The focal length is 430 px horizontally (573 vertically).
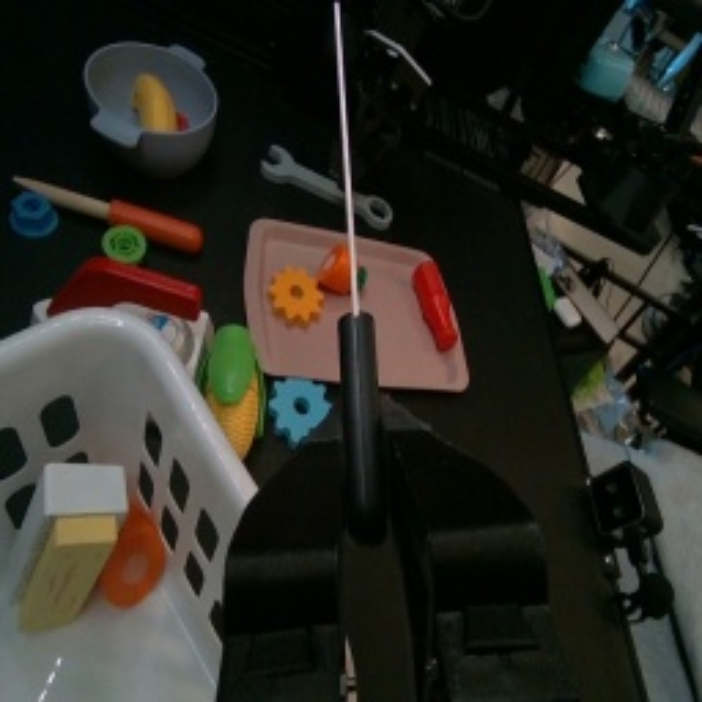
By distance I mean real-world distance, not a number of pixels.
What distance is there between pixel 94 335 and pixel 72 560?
0.087 meters

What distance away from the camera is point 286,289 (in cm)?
43.3

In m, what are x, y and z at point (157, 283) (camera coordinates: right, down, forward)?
(-0.139, -0.038, 0.305)

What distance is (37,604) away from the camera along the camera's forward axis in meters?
0.232

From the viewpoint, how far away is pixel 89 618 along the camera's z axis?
0.262 meters

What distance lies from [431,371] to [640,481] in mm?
214

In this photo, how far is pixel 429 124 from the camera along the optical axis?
660 mm

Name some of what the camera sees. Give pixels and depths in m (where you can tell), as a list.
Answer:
- orange carrot-like stick (105, 215): 0.398 m
- plate (382, 335)
- blue bowl (154, 100): 0.447 m

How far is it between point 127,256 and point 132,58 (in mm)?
203

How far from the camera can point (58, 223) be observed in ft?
1.289

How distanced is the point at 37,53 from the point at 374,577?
0.559 meters

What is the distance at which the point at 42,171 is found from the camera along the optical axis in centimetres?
41.4

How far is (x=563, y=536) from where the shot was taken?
0.411 metres

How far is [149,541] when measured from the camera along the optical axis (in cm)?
27.0

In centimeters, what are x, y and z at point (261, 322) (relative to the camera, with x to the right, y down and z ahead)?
(-8.6, -2.3, 40.8)

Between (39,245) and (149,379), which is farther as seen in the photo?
(39,245)

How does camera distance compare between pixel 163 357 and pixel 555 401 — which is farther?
pixel 555 401

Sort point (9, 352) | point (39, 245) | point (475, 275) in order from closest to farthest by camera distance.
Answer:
1. point (9, 352)
2. point (39, 245)
3. point (475, 275)
